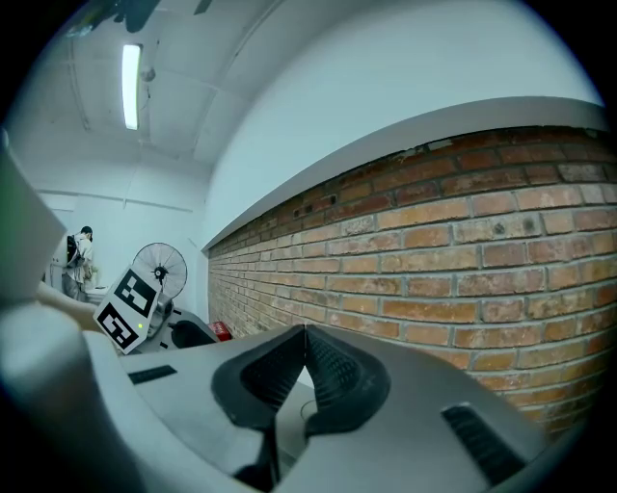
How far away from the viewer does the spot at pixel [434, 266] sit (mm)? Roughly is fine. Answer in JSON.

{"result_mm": 268}

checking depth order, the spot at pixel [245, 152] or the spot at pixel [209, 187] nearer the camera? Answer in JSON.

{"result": "spot at pixel [245, 152]"}

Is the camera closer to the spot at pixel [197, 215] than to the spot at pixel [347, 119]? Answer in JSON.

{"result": false}

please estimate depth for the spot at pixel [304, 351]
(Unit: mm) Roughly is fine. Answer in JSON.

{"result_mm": 102}

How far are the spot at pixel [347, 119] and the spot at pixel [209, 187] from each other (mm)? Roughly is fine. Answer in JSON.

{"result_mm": 2644}

